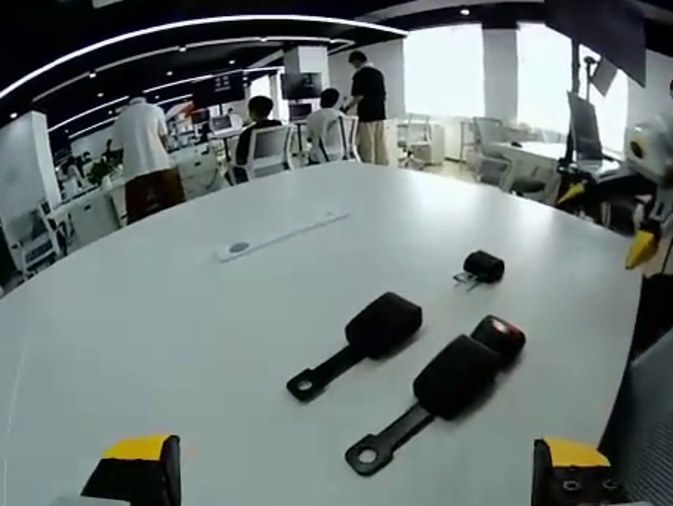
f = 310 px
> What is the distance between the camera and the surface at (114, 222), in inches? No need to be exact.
85
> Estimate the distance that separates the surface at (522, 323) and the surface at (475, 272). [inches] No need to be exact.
4
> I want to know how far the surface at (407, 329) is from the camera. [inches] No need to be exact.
12
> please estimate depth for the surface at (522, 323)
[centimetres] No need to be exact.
32
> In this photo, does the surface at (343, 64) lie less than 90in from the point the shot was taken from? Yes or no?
No
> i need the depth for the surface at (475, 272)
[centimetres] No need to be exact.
42
